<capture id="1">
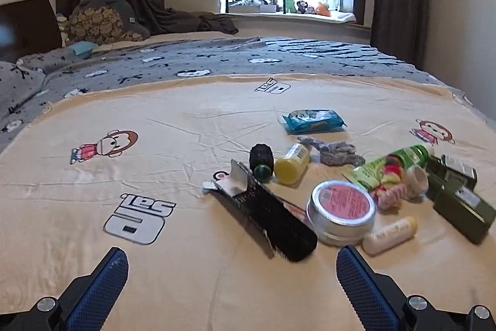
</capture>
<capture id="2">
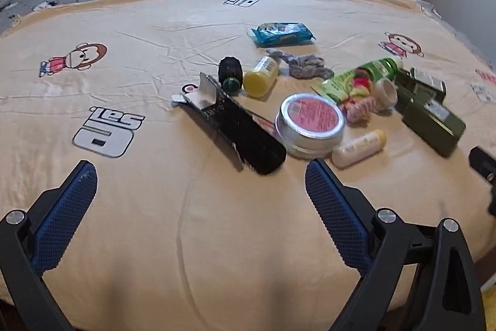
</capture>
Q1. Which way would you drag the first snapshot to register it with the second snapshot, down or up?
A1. up

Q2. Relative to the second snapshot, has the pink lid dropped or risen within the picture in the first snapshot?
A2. dropped

